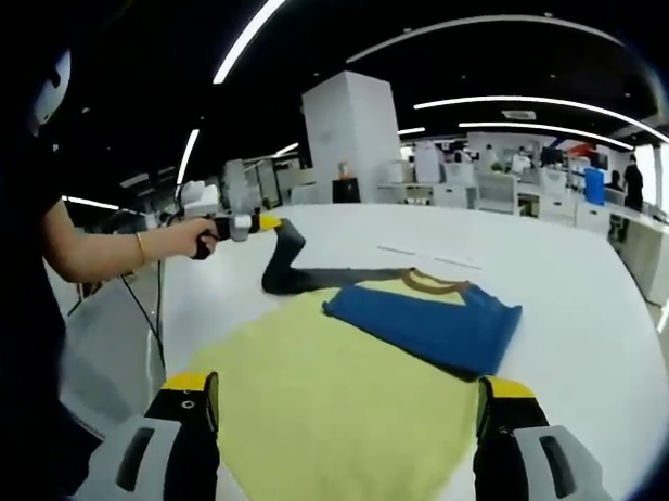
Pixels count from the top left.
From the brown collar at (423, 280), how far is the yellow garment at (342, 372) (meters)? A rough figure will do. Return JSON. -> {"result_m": 0.25}
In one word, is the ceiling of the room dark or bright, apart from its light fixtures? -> Dark
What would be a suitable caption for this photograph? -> A shirt is being handled with grippers on a white table in an office.
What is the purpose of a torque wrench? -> A torque wrench is used to tighten a fastener to a specified torque.
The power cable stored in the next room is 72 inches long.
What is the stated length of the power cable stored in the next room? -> The power cable is stated to be 72 inches long.
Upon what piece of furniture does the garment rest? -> A white table
